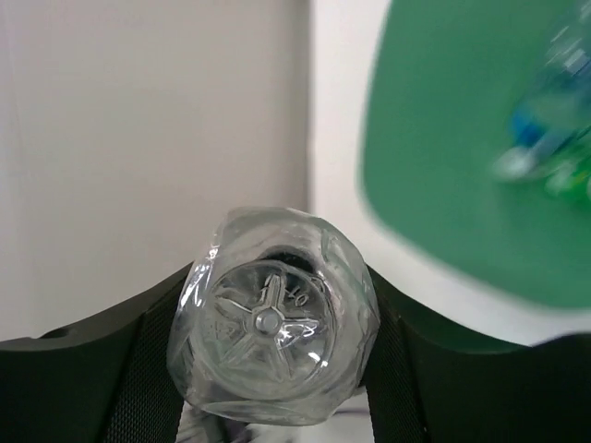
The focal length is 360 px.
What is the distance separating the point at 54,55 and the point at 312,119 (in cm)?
47.6

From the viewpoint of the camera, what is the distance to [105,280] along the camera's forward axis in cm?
69.0

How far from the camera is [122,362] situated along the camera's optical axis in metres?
0.08

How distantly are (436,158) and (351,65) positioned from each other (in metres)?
0.46

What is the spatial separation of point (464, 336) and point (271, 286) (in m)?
0.05

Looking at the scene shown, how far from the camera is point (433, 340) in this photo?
72 millimetres

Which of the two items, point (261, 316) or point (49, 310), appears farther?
point (49, 310)

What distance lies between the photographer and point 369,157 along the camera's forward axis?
0.29 m

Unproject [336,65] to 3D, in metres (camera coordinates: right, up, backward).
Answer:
(0.079, 0.315, -0.700)

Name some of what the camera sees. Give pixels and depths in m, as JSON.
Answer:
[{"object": "bottle", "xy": [272, 328], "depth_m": 0.098}]

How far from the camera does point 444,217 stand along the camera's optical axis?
0.30m

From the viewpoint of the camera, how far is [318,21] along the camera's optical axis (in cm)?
72.9

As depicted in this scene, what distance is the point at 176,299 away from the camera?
113 mm

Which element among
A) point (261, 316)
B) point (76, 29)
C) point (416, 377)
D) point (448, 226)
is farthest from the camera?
point (76, 29)

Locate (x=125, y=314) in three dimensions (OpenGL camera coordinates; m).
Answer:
(-0.043, -0.022, -0.090)

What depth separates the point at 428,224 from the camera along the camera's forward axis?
29.3 cm

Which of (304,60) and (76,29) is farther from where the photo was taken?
(304,60)

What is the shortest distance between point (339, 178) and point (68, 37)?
52.4 cm
